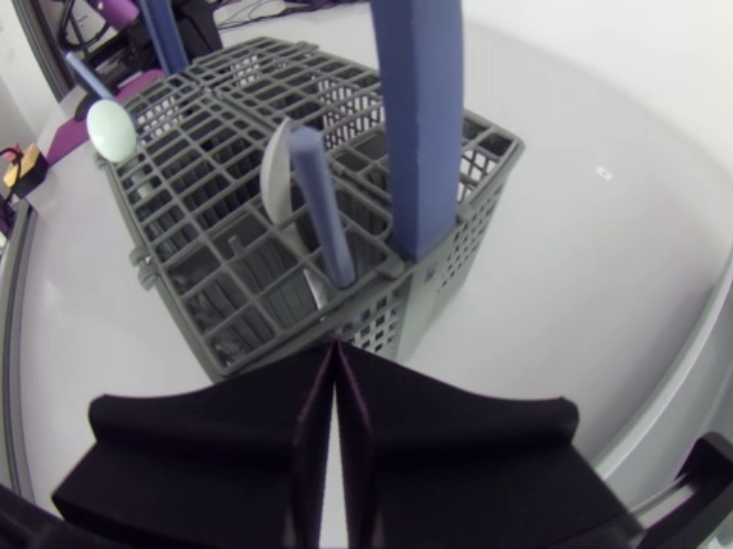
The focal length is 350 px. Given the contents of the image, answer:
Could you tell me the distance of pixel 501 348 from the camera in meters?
0.206

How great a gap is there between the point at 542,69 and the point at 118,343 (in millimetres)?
664

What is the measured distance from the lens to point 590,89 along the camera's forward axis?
1.341ft

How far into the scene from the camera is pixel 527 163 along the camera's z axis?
11.93 inches

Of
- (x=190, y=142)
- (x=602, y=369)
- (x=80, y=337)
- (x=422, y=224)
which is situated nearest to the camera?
(x=422, y=224)

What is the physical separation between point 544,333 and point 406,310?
0.434 feet

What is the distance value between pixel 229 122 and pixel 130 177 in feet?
0.180

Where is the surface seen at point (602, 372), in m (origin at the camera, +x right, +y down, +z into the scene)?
(0.158, 0.067, 0.186)

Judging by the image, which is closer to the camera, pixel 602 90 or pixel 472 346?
pixel 472 346

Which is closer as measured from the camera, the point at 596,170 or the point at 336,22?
the point at 596,170

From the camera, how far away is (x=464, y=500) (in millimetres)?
35

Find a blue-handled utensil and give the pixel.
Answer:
(319, 206)

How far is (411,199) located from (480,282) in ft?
0.522

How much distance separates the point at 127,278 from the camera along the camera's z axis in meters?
0.256

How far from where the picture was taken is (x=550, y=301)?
22.1 cm

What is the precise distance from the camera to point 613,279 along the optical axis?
224 millimetres

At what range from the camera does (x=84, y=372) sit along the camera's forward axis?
20.4 cm

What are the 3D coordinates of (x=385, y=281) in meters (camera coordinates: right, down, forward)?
(0.006, 0.002, 0.104)
